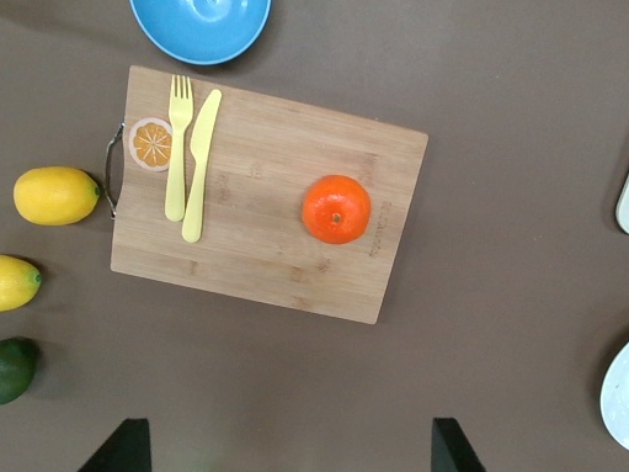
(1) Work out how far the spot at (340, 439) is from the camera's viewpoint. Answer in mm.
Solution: 648
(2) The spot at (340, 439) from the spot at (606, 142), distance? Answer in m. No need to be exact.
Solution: 0.50
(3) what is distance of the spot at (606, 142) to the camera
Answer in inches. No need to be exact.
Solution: 21
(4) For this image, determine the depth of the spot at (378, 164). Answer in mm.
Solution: 534
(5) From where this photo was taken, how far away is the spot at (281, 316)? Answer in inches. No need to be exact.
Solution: 24
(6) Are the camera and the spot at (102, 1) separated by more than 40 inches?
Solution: No.
